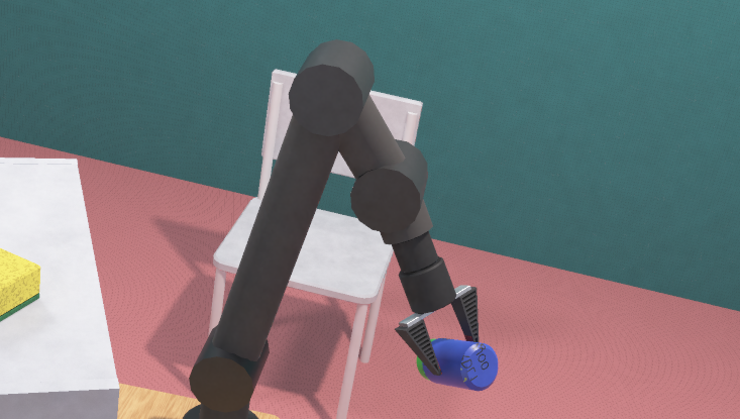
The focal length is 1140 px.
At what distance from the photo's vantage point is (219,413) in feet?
5.255

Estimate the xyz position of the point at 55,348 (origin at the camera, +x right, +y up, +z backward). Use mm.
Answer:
(-294, -130, -1062)

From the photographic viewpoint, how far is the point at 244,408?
1616 millimetres

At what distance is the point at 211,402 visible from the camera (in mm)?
1577

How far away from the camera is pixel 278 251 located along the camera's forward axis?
4.845ft

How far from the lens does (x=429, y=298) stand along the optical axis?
149.7 centimetres

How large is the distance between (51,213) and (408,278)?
1.541 feet

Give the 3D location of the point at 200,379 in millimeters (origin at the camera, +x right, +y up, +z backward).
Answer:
(-233, -233, -1562)

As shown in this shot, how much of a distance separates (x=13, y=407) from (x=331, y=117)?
0.536 m

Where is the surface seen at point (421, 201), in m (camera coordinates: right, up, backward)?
(0.066, 0.010, -1.458)

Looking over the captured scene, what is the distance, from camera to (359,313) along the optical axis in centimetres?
292.1

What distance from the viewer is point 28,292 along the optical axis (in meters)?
1.110

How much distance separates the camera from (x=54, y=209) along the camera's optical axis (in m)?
1.294

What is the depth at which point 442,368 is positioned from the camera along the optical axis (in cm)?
152.5
